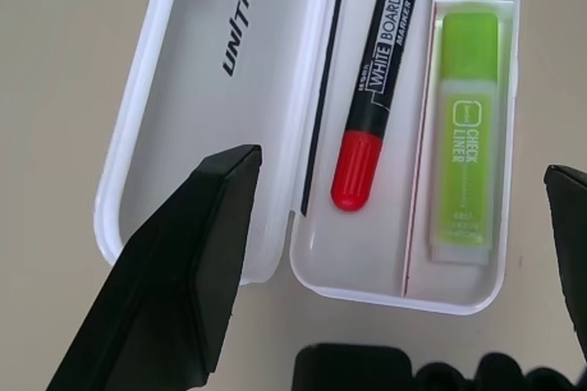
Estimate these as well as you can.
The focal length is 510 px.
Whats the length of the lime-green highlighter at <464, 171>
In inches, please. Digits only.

4.4

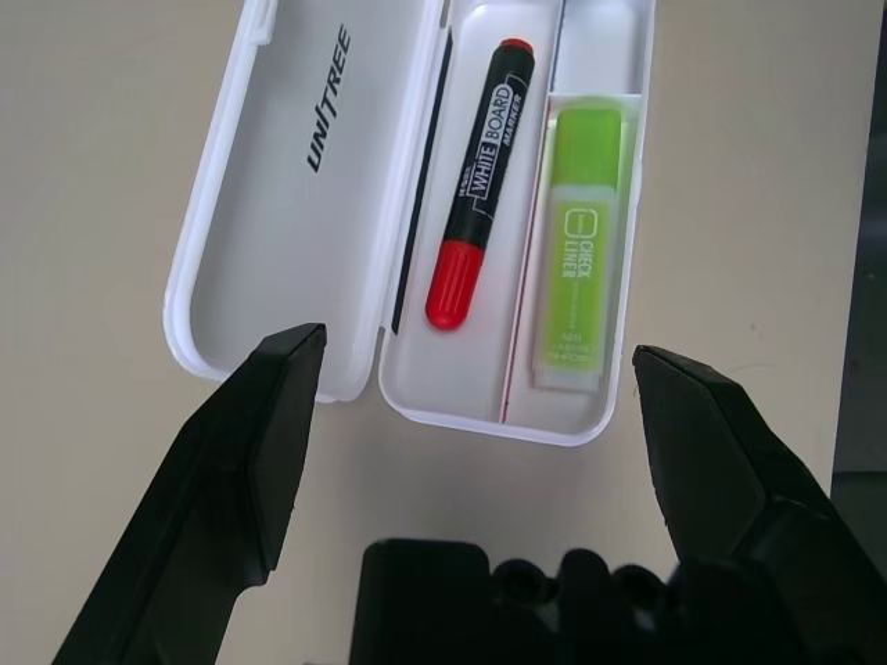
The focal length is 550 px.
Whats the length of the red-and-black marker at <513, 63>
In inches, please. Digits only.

5.0

